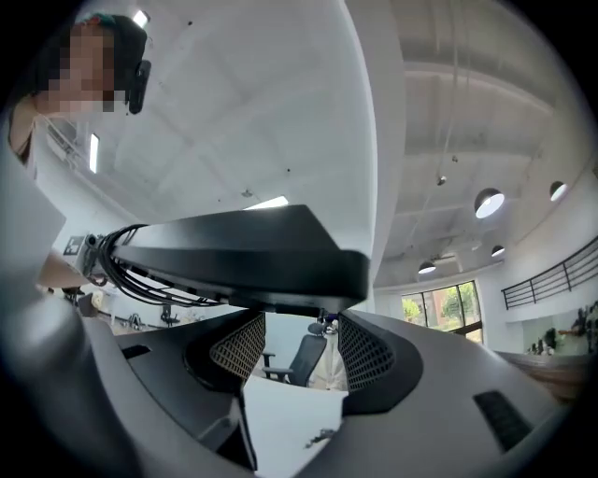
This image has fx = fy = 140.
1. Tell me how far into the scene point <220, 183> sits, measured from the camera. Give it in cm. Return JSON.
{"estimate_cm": 301.5}
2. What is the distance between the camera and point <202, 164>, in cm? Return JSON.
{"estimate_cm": 254.5}
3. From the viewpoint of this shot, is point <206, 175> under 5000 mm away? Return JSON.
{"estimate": true}
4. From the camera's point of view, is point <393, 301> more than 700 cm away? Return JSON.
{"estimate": false}
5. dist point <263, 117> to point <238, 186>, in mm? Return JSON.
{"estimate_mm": 1699}
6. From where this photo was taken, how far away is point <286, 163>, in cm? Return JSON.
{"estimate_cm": 261.2}
